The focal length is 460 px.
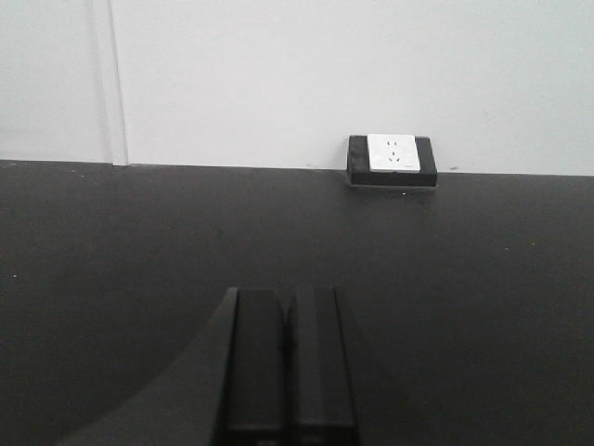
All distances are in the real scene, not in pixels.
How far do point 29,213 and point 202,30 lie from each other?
399 mm

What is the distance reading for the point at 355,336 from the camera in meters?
0.098

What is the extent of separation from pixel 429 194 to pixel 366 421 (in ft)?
2.285

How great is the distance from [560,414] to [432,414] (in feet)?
0.297

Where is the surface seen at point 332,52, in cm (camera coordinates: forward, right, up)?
(77.8, 7.8, 25.6)

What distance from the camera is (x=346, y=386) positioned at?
0.081 meters

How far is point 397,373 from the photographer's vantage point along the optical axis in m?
0.357

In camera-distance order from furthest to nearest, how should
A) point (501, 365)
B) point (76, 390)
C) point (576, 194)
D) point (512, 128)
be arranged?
point (512, 128) → point (576, 194) → point (501, 365) → point (76, 390)

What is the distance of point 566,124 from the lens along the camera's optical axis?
2.626ft

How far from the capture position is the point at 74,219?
2.027 ft

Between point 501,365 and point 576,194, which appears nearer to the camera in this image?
point 501,365

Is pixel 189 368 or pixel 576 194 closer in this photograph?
pixel 189 368

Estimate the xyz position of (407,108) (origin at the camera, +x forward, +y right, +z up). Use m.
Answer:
(0.805, 0.213, 0.167)

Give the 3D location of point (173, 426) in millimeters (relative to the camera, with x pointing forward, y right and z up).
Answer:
(67, -17, -33)

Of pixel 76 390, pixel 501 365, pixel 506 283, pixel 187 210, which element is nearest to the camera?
pixel 76 390

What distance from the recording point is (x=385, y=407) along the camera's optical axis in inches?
2.97

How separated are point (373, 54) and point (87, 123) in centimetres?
52.9

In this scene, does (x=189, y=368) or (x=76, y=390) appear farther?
(x=76, y=390)

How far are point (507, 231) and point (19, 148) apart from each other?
0.852 m

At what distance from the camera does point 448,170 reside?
2.760 ft

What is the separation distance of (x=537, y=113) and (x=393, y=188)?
29.1 cm

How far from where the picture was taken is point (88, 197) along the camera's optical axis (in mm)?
698

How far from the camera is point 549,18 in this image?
739 mm
